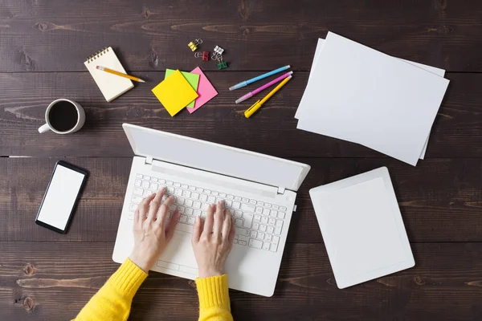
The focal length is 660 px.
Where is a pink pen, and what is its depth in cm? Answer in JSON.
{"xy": [263, 87], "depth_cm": 148.8}
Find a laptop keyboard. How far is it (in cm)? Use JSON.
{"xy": [198, 200], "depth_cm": 148.1}
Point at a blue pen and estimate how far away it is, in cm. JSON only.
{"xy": [259, 78], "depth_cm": 149.0}
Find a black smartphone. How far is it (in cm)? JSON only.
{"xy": [61, 197], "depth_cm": 150.7}
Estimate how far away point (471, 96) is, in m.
1.495
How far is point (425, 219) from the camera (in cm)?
149.1
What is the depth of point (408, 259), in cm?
147.6
